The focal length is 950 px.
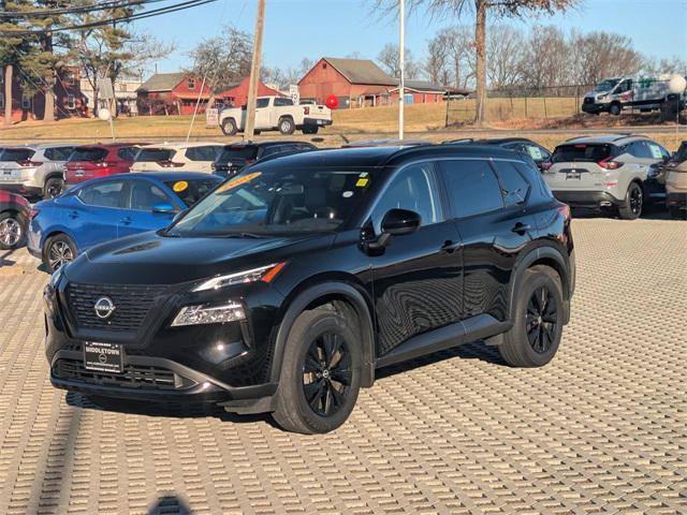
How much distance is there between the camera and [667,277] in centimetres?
1280

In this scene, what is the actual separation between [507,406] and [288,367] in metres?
1.96

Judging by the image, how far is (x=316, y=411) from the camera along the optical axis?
5.99 m

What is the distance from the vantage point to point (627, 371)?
786 centimetres

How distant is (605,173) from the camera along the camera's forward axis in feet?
65.1

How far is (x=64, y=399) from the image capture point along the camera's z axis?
7152 millimetres

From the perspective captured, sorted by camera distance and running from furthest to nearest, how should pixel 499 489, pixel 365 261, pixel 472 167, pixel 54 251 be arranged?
pixel 54 251
pixel 472 167
pixel 365 261
pixel 499 489

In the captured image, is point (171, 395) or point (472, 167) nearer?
point (171, 395)

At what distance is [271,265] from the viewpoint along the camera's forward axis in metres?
5.80

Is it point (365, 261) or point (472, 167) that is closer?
point (365, 261)

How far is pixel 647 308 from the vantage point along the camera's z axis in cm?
1060

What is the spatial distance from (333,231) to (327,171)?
801 millimetres

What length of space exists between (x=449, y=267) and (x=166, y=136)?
145ft

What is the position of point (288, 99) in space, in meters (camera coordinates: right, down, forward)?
(-2.68, -7.66, 45.97)

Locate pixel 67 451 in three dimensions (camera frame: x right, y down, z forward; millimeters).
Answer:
(-1722, 1207, 5918)

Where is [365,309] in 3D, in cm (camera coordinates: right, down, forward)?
(14, 34, 622)

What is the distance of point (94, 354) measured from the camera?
229 inches

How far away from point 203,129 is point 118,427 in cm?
5421

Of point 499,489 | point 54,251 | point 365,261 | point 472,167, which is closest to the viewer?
point 499,489

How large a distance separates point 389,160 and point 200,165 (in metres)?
17.7

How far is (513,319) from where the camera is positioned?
25.1 feet

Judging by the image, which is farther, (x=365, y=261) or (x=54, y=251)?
(x=54, y=251)

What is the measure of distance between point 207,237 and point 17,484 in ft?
6.87
